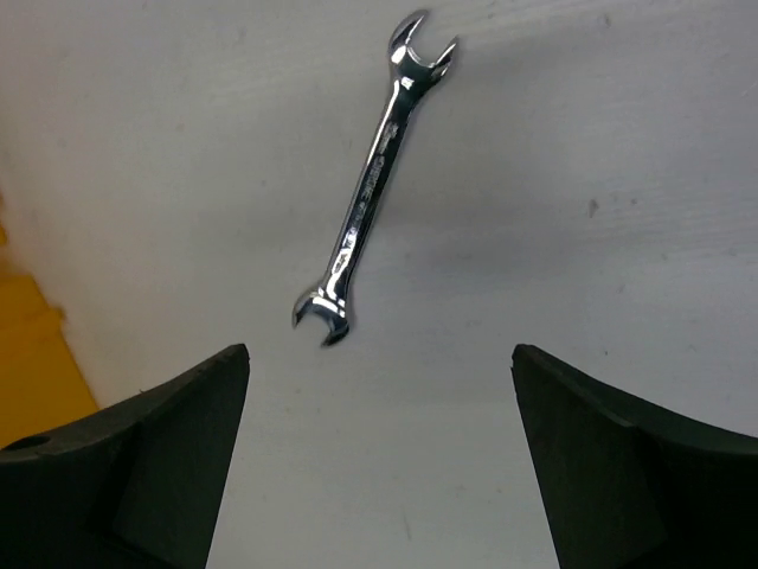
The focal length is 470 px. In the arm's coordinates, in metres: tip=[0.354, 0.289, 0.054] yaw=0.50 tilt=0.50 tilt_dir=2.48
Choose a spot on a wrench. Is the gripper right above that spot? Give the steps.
Wrench: pixel (415, 76)
Spot straight below the gripper: (412, 282)
Gap right in the picture ~ 0.001 m
Gap up in the picture ~ 0.085 m
Picture right, in the arm's axes = (cos(yaw), sin(yaw)) = (cos(0.50), sin(0.50)) = (0.878, 0.479)
Picture up, in the arm's axes = (-sin(yaw), cos(yaw)) = (-0.479, 0.878)
Move = gap right * picture right + gap up * picture up = 0.001 * (0.878, 0.479) + 0.085 * (-0.479, 0.878) = (-0.040, 0.075) m
New position = tip + move = (0.354, 0.289) + (-0.040, 0.075) = (0.314, 0.364) m
Length of the move = sqrt((-0.040)**2 + 0.075**2) = 0.085 m
Lined up (within 0.02 m)? 0.085 >= 0.02, so no
